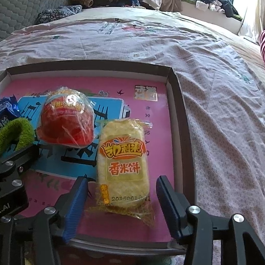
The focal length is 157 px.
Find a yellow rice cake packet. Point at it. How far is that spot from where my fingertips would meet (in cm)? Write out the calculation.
Where the fingertips would meet: pixel (124, 182), depth ~ 12.9 cm
Yellow rice cake packet: pixel (123, 162), depth ~ 11.8 cm
Forward = object depth - fingertip depth = 11.8 - 12.9 = -1.1 cm
Right of the fingertips ~ -0.1 cm
Down from the fingertips ~ -1.9 cm
Distance = sqrt(forward**2 + right**2 + down**2) = sqrt((-1.1)**2 + (-0.1)**2 + (-1.9)**2) = 2.2 cm
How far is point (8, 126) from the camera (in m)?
0.147
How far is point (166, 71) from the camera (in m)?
0.211
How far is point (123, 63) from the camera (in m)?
0.215
